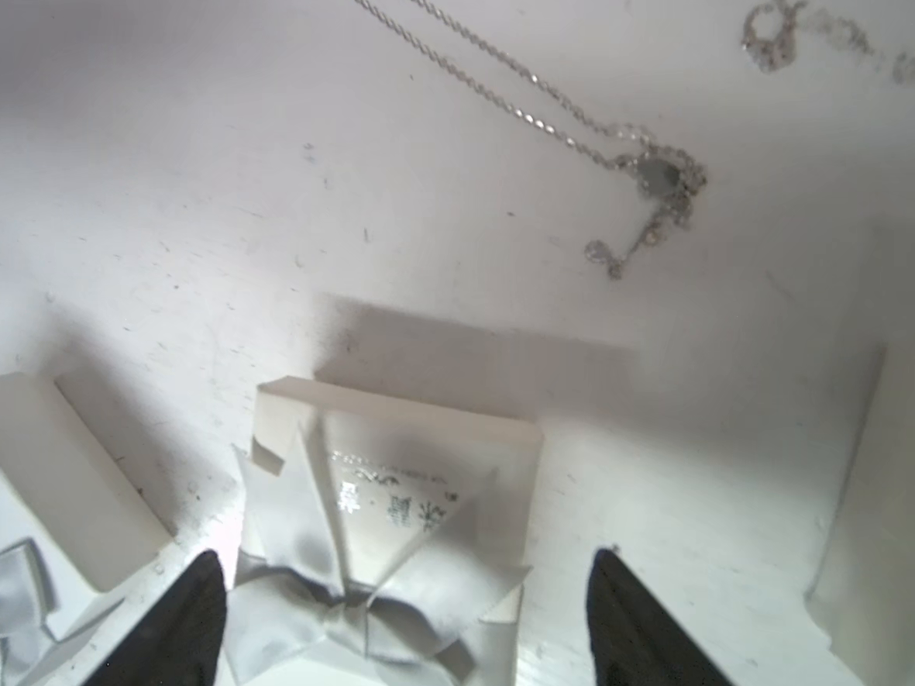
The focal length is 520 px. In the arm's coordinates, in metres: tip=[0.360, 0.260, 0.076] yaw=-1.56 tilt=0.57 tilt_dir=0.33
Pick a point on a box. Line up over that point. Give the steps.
Box: pixel (5, 429)
Spot straight below the gripper: (434, 517)
Offset right in the picture ≈ -0.130 m
Offset up in the picture ≈ 0.012 m
Picture right, in the arm's axes = (cos(yaw), sin(yaw)) = (cos(-1.56), sin(-1.56)) = (0.011, -1.000)
Picture up, in the arm's axes = (-sin(yaw), cos(yaw)) = (1.000, 0.011)
Move = offset right * picture right + offset up * picture up = -0.130 * (0.011, -1.000) + 0.012 * (1.000, 0.011) = (0.011, 0.130) m
Target = tip + move = (0.360, 0.260) + (0.011, 0.130) = (0.371, 0.390) m
Length of the move = sqrt(0.011^2 + 0.130^2) = 0.130 m
Lined up before the move (within 0.02 m)? 0.130 >= 0.02, so no
